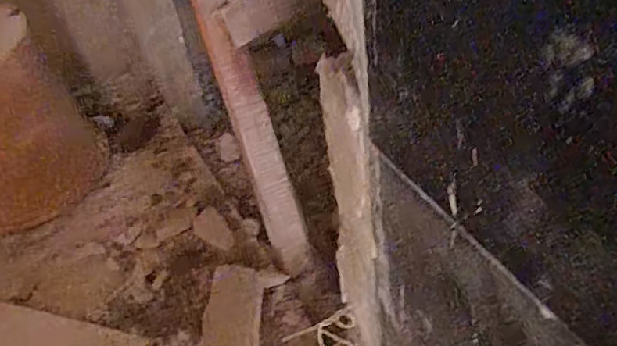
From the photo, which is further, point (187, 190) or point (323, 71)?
point (187, 190)

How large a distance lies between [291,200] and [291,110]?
166 millimetres

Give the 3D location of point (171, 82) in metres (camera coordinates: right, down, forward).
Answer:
(-0.331, -0.220, 1.233)

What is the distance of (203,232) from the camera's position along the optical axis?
0.936 m

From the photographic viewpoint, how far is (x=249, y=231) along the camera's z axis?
940 mm

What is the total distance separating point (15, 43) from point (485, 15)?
102.0 cm

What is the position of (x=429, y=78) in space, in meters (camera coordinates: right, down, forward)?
(0.076, -0.060, 0.325)

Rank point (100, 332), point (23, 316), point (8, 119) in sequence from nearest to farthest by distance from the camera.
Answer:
point (100, 332) → point (23, 316) → point (8, 119)

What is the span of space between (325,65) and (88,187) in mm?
831

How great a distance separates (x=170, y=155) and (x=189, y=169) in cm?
6.9

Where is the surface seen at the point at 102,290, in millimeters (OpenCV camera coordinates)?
(-355, 203, 879)

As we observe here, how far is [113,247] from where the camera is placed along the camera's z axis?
3.084 feet

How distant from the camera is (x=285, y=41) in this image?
786 millimetres

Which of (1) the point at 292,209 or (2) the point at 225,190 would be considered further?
(2) the point at 225,190

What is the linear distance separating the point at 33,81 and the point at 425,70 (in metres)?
1.014

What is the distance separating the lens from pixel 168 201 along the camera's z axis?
1.052m

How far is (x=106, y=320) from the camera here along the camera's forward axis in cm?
81.2

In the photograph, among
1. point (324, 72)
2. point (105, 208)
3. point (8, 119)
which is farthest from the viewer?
point (8, 119)

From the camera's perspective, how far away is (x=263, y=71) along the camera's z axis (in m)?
0.804

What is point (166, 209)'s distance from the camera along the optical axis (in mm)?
1025

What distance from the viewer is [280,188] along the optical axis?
0.894 metres

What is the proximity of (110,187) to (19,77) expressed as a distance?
1.005ft

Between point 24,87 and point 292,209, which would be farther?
point 24,87
